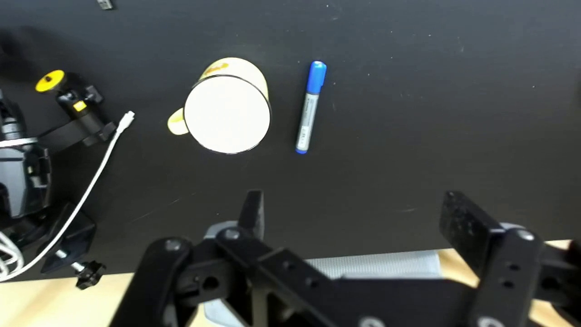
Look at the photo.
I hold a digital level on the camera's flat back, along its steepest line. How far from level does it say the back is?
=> 34°
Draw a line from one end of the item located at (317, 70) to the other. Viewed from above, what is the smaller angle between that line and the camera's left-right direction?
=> 80°
